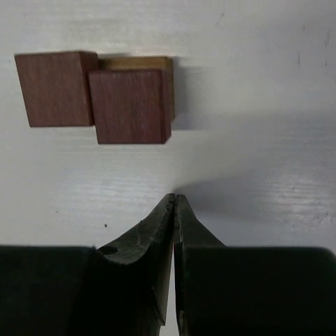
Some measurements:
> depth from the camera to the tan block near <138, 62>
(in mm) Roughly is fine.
125
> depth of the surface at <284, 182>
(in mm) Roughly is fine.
136
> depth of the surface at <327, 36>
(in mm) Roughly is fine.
111
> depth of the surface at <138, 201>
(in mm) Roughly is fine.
157
